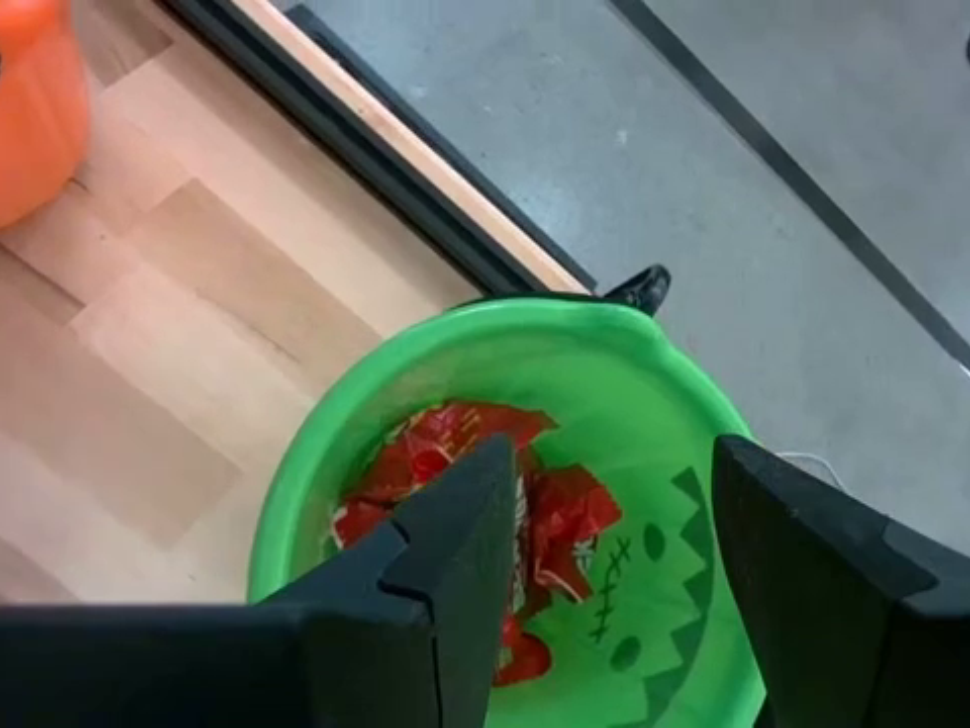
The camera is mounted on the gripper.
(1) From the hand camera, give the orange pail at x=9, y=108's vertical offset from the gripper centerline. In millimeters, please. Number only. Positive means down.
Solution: -57
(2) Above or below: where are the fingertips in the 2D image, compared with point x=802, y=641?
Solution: Above
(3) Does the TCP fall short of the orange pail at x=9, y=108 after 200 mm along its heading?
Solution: No
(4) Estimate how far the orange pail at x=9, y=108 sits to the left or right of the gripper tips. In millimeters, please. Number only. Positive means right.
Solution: -187
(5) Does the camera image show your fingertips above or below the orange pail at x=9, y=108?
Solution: Below
